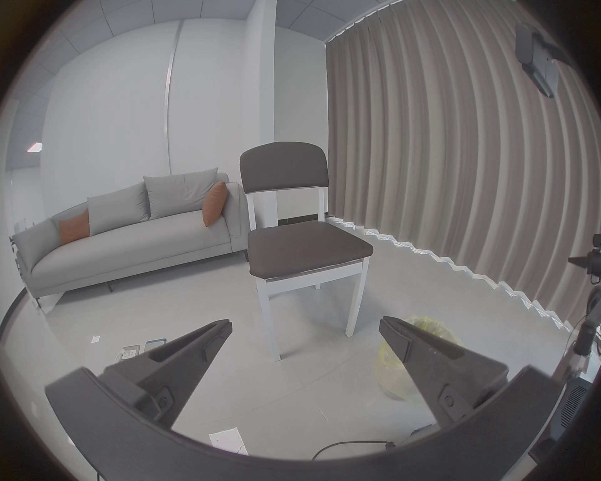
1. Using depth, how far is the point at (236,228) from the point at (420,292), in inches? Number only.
55.0
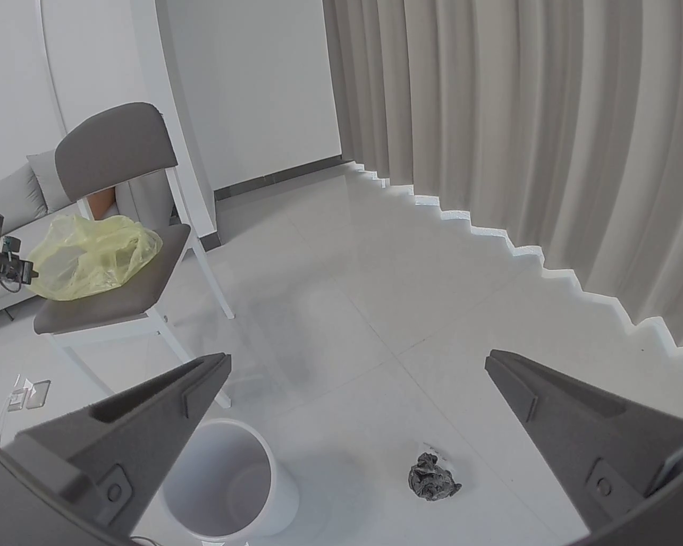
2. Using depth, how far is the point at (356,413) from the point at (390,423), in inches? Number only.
3.7
